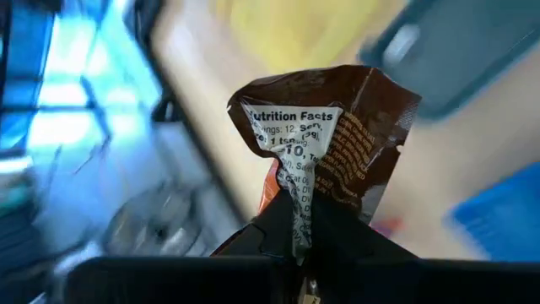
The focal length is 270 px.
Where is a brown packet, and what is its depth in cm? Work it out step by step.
Position in the image: (323, 118)
Edge pixels: (308, 70), (373, 212)
Span in pixels = √((373 - 308)² + (212 - 70)²) = 156 px
Physical span ≈ 5.3 cm
Depth = focal length · physical span / span in pixels = 270 · 5.3 / 156 = 9.2 cm
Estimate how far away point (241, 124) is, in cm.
9.2
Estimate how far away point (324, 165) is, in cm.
8.9
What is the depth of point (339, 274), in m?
0.065
